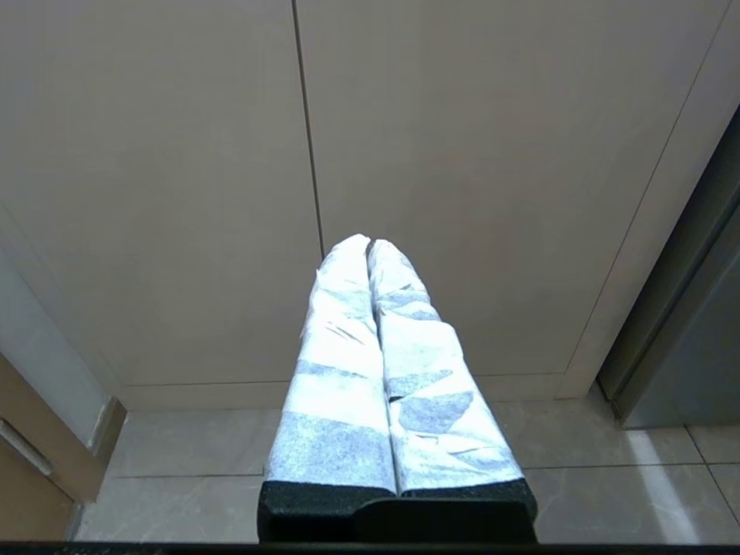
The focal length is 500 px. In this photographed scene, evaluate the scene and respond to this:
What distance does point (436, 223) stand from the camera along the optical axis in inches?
29.45

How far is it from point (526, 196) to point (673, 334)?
358 mm

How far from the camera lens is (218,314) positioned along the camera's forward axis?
0.863 metres

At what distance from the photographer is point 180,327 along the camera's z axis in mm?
881

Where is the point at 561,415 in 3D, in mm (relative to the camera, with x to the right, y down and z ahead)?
(395, 288, 1076)

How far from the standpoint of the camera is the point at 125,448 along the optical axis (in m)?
1.020

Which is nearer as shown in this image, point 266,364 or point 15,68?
point 15,68

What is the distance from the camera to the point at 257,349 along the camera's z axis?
0.942 meters

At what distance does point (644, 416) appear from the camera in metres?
1.007

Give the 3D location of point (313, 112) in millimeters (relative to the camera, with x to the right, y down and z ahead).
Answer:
(-70, -202, 611)

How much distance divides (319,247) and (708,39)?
52.6cm

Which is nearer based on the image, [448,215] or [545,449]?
[448,215]

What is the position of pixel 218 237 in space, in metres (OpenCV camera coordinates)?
(-0.229, -0.061, 0.740)

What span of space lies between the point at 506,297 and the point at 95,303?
27.62 inches

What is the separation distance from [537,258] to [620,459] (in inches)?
19.06

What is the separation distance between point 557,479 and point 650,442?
0.208 m

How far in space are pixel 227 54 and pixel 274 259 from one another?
31.7 centimetres

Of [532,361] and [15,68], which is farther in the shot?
[532,361]

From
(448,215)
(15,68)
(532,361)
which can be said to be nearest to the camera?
(15,68)

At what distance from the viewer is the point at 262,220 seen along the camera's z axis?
2.378 feet

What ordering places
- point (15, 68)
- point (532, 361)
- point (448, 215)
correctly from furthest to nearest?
point (532, 361) > point (448, 215) > point (15, 68)

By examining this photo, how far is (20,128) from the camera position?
586 millimetres

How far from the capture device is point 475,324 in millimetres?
919
